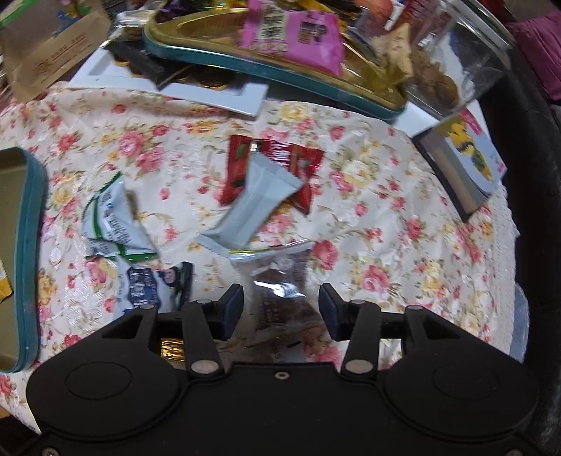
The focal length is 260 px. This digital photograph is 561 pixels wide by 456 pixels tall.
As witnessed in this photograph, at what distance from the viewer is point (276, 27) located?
0.205 m

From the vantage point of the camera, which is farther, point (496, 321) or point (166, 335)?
point (496, 321)

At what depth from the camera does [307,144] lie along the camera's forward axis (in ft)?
0.796

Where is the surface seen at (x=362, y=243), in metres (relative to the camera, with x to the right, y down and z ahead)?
(0.073, 0.013, 0.236)

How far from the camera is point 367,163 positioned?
0.843 ft

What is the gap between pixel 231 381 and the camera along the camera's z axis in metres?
0.055

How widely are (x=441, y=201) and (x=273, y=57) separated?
25.2 cm

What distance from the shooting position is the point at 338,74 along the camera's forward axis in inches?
9.32

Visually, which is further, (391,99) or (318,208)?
(391,99)

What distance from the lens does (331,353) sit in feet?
0.670

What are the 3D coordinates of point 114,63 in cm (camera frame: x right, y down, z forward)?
(-20.8, -20.3, 22.4)

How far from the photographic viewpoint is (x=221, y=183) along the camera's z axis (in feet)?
0.724

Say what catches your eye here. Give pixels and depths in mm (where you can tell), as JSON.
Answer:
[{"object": "clear-wrapped brown snack", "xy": [277, 280]}, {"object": "white-and-green packet", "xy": [112, 221], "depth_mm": 161}, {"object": "dark blue packet", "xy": [157, 283], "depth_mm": 166}, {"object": "red packet", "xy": [277, 158], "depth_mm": 204}, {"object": "pale grey packet", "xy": [252, 207], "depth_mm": 187}, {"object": "teal-rimmed tin", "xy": [25, 245]}]

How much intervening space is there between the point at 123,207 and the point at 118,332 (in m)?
0.127

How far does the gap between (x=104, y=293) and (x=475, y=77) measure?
1.614 ft

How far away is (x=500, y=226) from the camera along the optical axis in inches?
11.73

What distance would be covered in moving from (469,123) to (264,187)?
333mm

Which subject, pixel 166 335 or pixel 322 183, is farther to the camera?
pixel 322 183
